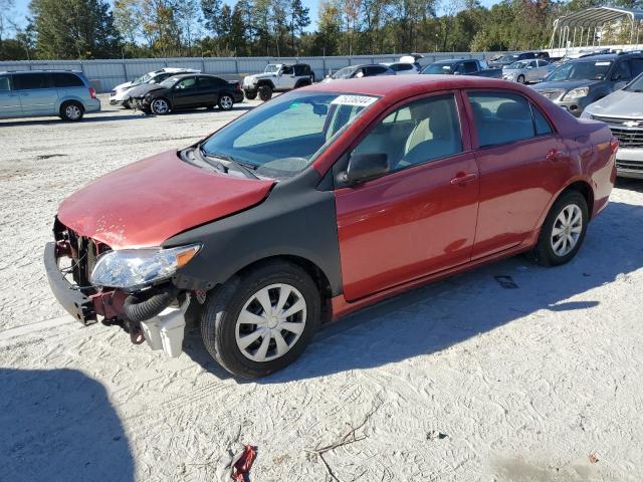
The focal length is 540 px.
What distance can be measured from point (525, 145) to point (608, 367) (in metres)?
1.86

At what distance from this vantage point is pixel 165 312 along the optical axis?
3000mm

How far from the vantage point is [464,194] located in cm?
395

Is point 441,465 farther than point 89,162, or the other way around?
point 89,162

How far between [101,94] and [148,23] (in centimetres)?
3357

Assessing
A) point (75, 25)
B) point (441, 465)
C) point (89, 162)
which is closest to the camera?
point (441, 465)

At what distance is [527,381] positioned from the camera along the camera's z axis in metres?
3.31

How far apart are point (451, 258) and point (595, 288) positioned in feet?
4.73

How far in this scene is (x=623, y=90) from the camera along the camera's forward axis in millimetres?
8555

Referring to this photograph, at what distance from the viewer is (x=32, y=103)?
18.5 meters

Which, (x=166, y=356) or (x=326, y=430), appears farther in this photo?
(x=166, y=356)

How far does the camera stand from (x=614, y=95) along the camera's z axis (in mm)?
8383

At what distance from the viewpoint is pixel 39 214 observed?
693 cm

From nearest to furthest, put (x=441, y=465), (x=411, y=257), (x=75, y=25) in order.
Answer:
1. (x=441, y=465)
2. (x=411, y=257)
3. (x=75, y=25)

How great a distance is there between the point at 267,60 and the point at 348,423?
45712 millimetres

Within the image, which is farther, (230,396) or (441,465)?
(230,396)

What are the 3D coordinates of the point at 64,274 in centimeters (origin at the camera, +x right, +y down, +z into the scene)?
(-169, 22, 356)

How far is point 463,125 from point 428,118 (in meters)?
0.29

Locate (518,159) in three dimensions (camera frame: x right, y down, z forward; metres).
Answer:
(1.57, -0.65, 4.30)

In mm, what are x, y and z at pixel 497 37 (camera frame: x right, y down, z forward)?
(23788, -27448, 73250)

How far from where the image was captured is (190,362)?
3570mm

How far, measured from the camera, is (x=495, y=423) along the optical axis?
2.96m

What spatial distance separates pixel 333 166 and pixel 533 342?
1.84 meters
